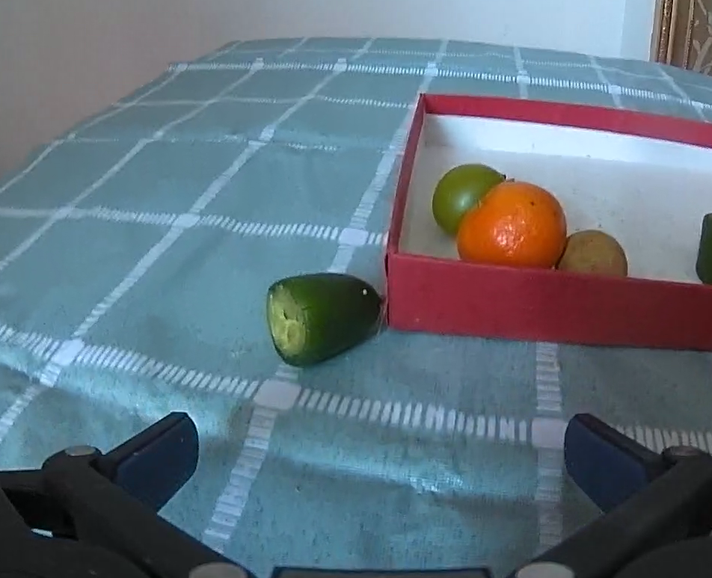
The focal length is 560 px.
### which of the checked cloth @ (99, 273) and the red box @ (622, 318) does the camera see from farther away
the checked cloth

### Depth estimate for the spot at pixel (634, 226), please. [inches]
10.2 in

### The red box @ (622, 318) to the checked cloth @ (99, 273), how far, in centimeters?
22.5 cm

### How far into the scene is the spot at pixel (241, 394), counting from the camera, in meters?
0.181 m

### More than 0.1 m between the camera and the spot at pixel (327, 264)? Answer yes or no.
yes

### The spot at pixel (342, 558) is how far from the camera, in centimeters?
13.3 cm

